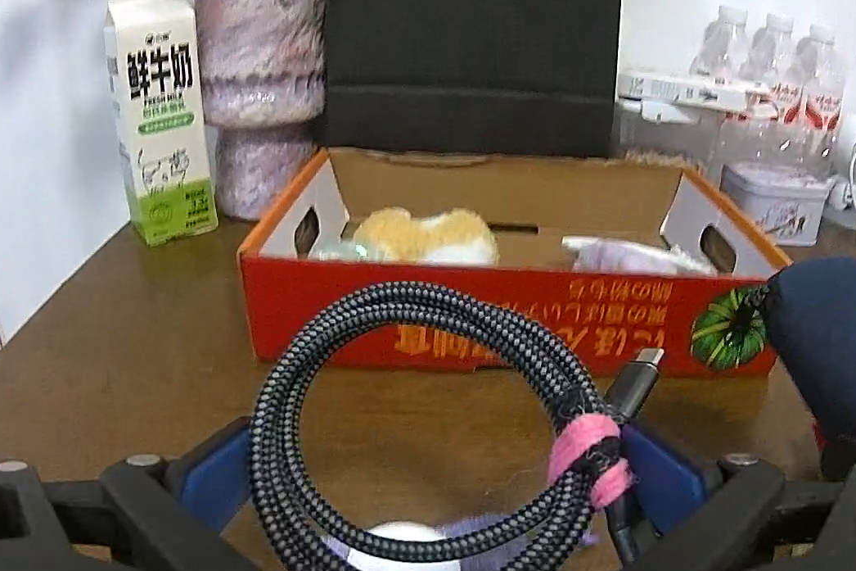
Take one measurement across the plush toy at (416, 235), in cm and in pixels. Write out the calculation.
True size ≈ 9.7 cm
Edge pixels: (353, 234), (493, 238)
Size in the image = √((493 - 353)² + (238 - 234)²) = 140 px
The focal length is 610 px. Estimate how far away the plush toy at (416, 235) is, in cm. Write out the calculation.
Depth = focal length · true size / size in the image = 610 · 9.7 / 140 = 42.3 cm
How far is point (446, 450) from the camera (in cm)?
29.5
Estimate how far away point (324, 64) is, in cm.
51.4
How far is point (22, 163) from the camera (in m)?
0.64
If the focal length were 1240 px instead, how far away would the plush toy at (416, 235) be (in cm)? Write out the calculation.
Depth = focal length · true size / size in the image = 1240 · 9.7 / 140 = 85.9 cm
